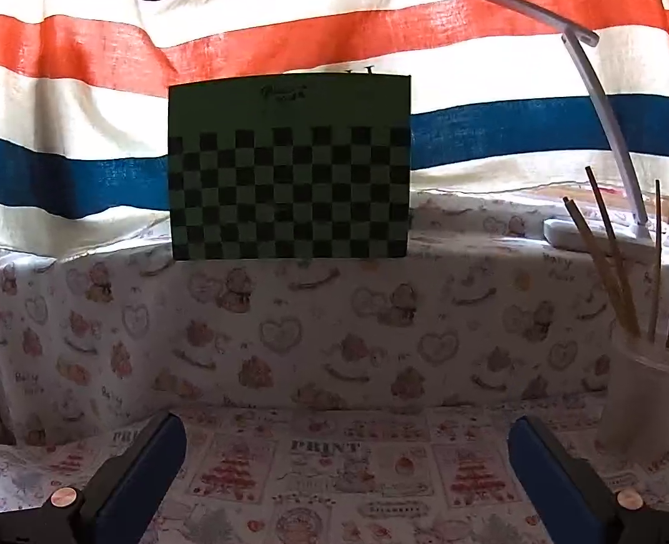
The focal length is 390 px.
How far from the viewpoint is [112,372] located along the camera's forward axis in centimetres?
30.9

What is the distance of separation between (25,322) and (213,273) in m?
0.234

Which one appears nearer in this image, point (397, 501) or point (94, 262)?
point (397, 501)

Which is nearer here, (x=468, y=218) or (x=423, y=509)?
(x=423, y=509)

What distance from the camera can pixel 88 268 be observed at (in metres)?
0.295

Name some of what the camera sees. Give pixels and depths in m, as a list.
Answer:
- patterned cloth (340,518): 0.202 m
- green checkered box (290,168): 0.256 m
- grey desk lamp (604,100): 0.294 m
- striped cloth (283,25): 0.308 m

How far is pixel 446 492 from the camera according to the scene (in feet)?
0.726

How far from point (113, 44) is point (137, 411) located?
342 mm

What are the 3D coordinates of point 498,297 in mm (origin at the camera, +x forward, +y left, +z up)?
(304, -139, -20)

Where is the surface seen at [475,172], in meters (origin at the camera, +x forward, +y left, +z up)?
(0.394, -0.153, 0.111)

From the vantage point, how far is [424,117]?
391 millimetres

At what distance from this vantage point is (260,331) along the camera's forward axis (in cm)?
30.5

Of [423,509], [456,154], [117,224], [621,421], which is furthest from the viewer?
[456,154]

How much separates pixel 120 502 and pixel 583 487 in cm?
10.0

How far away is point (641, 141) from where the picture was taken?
28.6 cm

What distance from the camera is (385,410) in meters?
0.324

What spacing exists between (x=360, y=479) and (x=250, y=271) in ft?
0.580

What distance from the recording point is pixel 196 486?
0.224m
